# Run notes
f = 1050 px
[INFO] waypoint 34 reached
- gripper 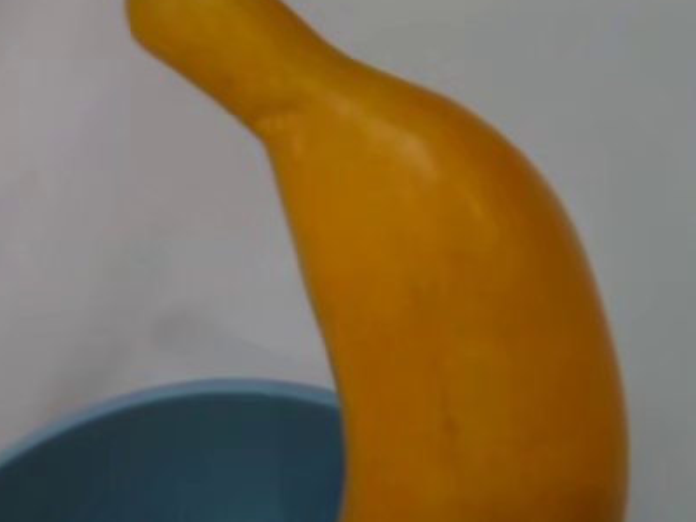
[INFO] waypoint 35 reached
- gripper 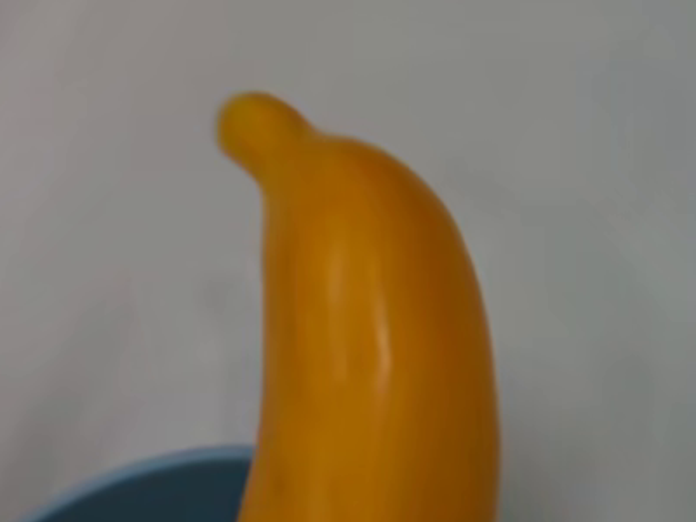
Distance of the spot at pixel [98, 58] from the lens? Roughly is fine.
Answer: 16 inches.
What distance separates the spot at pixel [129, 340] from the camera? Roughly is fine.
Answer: 13 inches.
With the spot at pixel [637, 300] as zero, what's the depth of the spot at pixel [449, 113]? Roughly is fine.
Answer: 2 inches.
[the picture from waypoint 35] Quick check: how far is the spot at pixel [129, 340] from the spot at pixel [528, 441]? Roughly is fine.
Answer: 5 inches.
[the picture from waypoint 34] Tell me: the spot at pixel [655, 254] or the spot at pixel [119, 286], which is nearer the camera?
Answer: The spot at pixel [655, 254].
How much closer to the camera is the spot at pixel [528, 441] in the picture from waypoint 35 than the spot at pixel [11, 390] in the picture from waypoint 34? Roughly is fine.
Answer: 2 inches.
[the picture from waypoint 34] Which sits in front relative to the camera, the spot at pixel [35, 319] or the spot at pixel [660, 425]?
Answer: The spot at pixel [660, 425].
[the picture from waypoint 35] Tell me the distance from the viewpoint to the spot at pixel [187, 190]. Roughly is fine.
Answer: 14 inches.
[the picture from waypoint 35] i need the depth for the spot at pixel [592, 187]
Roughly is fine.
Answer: 12 inches.
